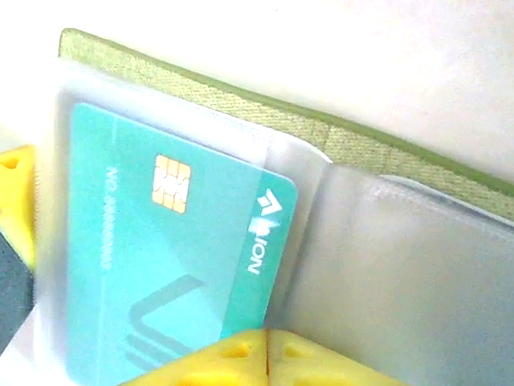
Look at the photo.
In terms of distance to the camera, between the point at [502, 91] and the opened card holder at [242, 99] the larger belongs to the opened card holder at [242, 99].
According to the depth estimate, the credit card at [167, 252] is 100 millimeters from the camera.
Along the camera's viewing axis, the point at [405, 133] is 75 millimeters out.
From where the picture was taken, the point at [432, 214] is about 73 millimeters away.
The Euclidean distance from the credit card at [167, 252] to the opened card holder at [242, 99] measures 40 millimeters.
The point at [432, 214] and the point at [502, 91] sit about 23 millimeters from each other.
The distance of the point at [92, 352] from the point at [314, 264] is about 76 millimeters.
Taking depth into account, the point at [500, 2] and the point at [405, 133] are 24 millimeters apart.
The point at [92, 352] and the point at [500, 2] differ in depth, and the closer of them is the point at [500, 2].
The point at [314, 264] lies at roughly 89 millimeters from the camera.
